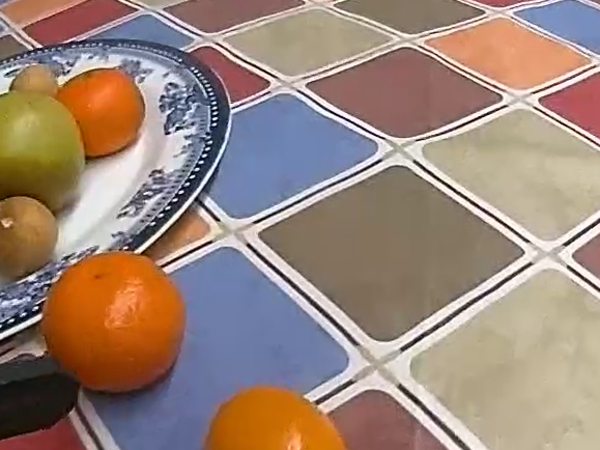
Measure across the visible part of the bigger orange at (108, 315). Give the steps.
Physical size ≈ 4.0 cm
Edges: (66, 269), (165, 376)
Size in pixels = sqrt((165 - 66)^2 + (376 - 269)^2) = 146 px
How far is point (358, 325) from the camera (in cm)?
18.9
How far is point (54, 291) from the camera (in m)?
0.17
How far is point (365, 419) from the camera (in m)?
0.17
